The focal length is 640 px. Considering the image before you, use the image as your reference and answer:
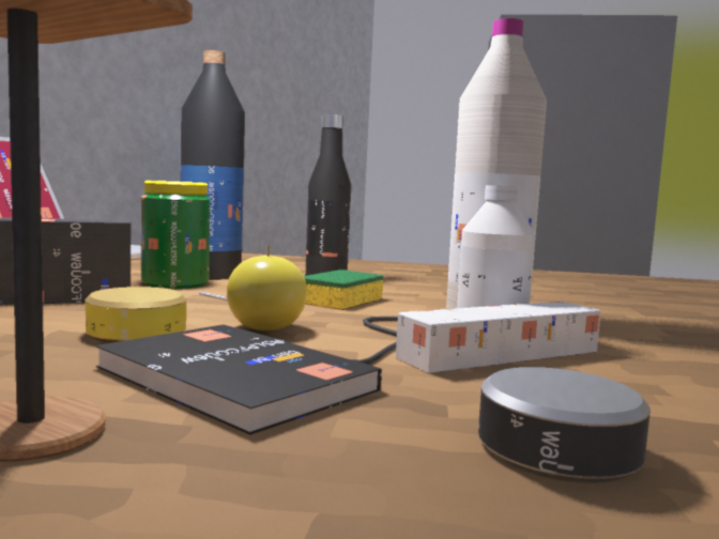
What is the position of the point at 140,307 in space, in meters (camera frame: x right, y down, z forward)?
(-0.179, 0.031, 0.517)

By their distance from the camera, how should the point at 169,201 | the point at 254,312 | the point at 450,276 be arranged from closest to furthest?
the point at 254,312 < the point at 450,276 < the point at 169,201

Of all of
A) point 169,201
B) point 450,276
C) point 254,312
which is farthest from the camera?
point 169,201

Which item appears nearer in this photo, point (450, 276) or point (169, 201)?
point (450, 276)

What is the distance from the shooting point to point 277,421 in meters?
0.367

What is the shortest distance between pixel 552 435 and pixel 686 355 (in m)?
0.336

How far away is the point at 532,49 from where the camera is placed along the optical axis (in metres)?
2.292

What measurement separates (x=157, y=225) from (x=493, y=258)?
16.30 inches

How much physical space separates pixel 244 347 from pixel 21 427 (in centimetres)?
17.5

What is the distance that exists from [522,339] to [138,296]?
12.78 inches

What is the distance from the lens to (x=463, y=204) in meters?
0.669

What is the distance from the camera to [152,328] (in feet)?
1.719

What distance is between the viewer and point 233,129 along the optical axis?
34.06 inches

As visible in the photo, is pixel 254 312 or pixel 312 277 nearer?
pixel 254 312

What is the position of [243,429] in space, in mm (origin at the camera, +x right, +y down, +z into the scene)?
(-64, 89, 354)

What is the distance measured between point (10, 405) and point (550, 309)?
0.420m

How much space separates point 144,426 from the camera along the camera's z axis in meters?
0.353

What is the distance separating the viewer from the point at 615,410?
0.317m

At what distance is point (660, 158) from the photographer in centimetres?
229.8

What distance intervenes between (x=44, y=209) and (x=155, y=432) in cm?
99.4

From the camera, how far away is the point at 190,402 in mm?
385

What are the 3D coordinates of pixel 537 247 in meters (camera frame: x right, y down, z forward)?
(0.650, -0.080, 2.376)
